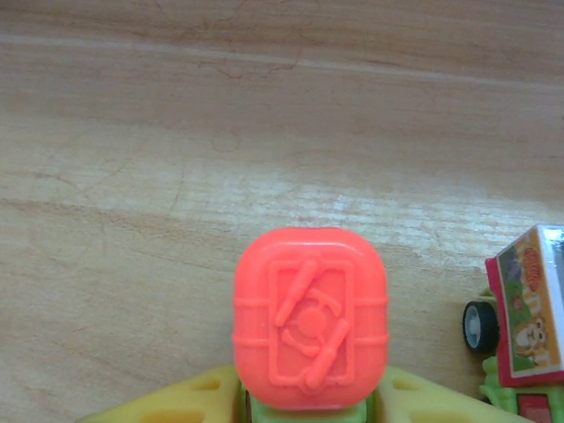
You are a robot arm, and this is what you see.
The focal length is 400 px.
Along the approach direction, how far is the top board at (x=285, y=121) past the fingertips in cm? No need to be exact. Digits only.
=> 7
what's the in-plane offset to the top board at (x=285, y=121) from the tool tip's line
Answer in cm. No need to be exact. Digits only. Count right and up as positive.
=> -1, 5
